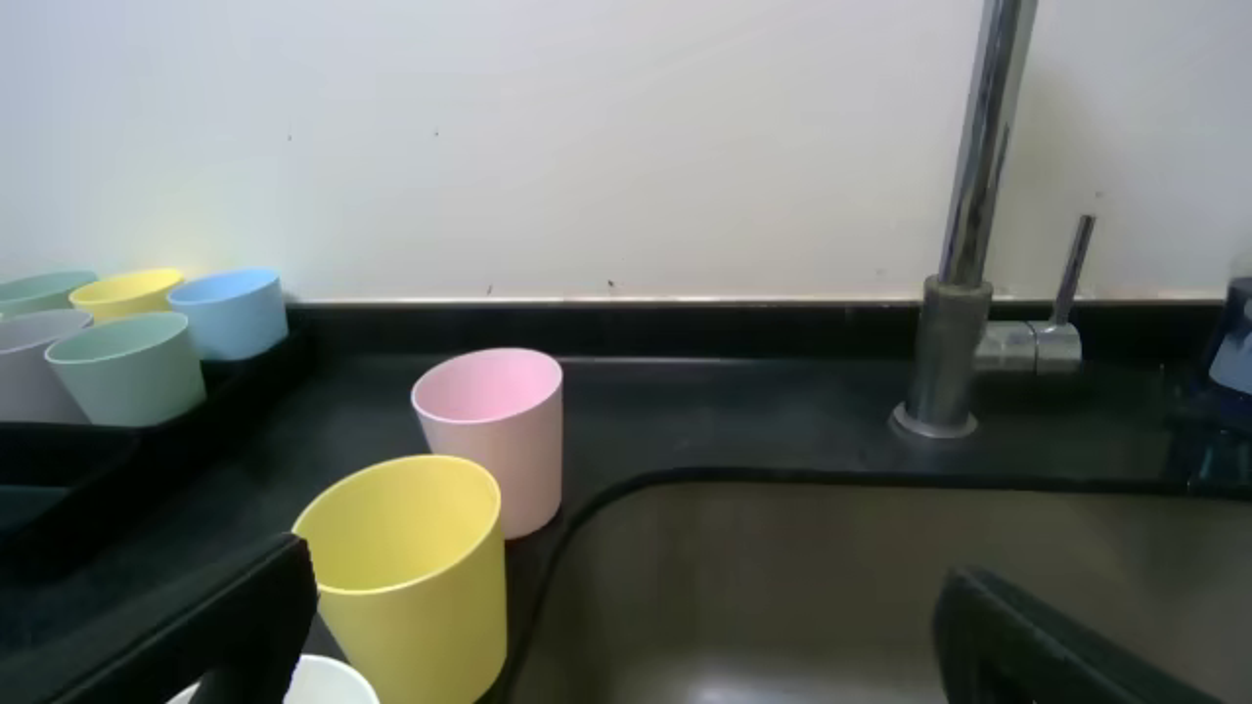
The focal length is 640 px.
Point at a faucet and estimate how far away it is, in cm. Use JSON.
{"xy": [967, 345], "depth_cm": 35.4}
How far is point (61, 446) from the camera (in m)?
0.393
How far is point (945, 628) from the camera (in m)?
0.094
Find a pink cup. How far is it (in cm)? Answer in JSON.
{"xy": [490, 394], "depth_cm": 36.0}
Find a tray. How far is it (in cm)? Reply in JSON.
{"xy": [110, 468], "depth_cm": 34.5}
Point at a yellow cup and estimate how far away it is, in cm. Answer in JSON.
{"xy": [398, 528], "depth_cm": 26.4}
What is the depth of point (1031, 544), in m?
0.311
